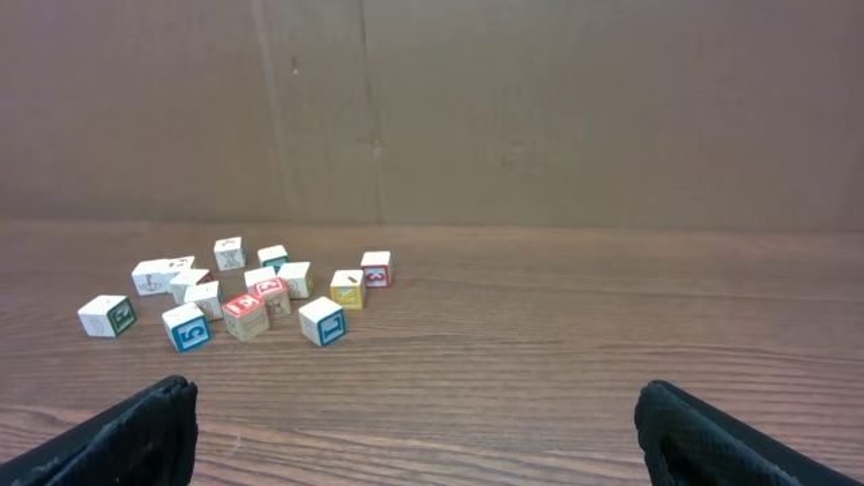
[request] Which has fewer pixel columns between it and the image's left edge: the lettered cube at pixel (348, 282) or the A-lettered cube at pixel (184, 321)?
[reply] the A-lettered cube
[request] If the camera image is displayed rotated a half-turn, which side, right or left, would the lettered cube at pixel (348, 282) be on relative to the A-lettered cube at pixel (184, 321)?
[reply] left
